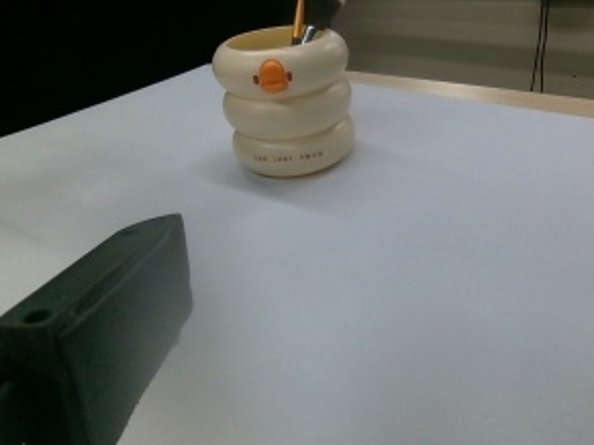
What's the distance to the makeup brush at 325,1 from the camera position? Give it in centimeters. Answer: Roughly 33.7 centimeters from the viewpoint.
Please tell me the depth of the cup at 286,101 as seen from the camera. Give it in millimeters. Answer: Maybe 311 millimeters.
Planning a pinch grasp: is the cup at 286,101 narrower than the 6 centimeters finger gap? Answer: Nope.
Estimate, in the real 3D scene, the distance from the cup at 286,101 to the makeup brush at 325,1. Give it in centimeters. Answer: That's roughly 9.0 centimeters.
